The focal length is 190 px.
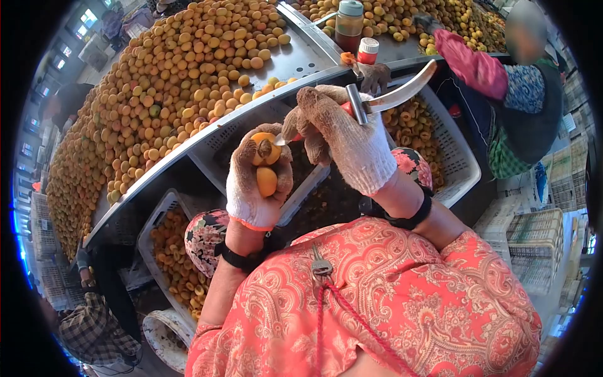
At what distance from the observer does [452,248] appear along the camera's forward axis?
0.201 meters

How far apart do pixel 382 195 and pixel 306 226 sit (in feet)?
2.139

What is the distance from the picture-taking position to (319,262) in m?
0.229

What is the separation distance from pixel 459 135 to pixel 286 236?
86.3cm

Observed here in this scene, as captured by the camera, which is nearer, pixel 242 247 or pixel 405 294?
pixel 405 294

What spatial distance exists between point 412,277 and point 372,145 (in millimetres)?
139

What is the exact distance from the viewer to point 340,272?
20.4 centimetres

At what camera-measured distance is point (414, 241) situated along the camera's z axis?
200 millimetres

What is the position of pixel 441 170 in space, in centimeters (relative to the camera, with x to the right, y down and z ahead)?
(64.1, -7.1, 76.1)

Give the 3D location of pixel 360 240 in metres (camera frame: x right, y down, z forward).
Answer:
(0.064, 0.066, 0.219)

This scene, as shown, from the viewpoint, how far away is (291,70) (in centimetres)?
50.7

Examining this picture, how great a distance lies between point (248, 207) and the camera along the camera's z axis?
22.7cm

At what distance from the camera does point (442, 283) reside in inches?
5.49

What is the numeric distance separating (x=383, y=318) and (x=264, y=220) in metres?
0.185

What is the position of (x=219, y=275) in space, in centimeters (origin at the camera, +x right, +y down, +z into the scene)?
(-13.1, 13.4, 24.2)

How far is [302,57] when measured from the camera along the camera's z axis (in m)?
0.533

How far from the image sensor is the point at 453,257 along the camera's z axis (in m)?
0.185

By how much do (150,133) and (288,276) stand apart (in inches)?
24.22

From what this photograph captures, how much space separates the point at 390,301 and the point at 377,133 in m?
0.155
